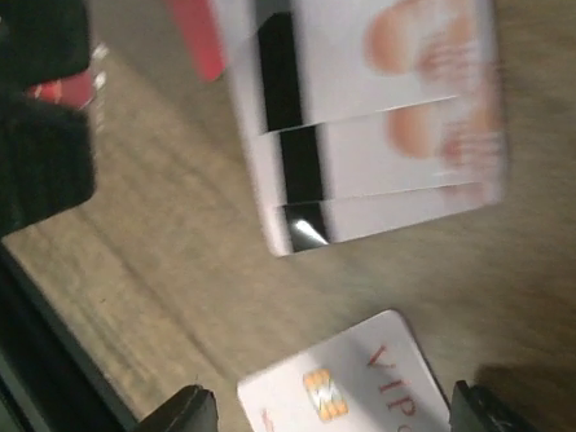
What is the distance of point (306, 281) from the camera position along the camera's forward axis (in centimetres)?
11.6

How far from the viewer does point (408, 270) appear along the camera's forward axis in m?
0.100

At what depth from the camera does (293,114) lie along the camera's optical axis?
0.112 meters

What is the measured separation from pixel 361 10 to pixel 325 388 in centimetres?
8.1

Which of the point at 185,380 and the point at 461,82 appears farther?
the point at 185,380

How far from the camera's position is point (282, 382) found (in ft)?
0.400

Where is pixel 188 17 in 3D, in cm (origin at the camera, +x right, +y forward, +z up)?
(-2.5, 13.2, 5.0)

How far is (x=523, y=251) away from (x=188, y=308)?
0.091m

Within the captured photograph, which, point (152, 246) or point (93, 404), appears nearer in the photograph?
point (152, 246)

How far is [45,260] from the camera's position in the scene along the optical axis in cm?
18.7

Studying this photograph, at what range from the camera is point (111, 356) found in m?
0.166

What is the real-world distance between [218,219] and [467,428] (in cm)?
7.7

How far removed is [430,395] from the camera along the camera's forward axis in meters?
0.098

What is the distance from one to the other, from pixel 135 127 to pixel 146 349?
66mm

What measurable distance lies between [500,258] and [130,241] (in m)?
0.108

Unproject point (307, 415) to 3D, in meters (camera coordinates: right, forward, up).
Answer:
(0.005, 0.118, -0.047)

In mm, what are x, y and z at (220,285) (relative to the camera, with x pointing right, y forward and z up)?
(-17, 133, -18)

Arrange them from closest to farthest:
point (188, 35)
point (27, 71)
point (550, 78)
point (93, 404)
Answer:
point (550, 78) → point (27, 71) → point (188, 35) → point (93, 404)

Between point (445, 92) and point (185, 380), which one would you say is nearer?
point (445, 92)

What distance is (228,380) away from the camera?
0.440 feet

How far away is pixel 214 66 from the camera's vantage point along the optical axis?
0.128 meters

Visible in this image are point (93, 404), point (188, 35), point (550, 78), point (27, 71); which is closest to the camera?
point (550, 78)

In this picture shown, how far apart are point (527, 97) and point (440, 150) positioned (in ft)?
0.057
